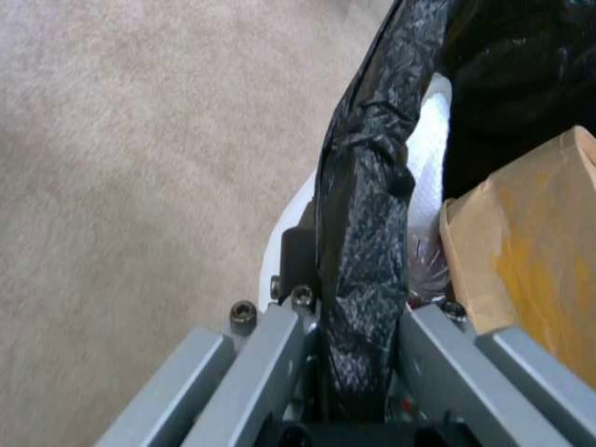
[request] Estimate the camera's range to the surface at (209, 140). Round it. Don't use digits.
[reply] Sixty-three centimetres
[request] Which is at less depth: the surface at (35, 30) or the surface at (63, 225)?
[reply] The surface at (63, 225)
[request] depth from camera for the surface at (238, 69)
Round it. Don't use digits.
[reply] Seventy-four centimetres
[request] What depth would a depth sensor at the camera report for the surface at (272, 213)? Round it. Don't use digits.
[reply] Sixty-four centimetres
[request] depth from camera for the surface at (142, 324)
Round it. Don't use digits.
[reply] Forty-five centimetres
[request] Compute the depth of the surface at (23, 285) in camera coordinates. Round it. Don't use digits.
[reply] Forty centimetres
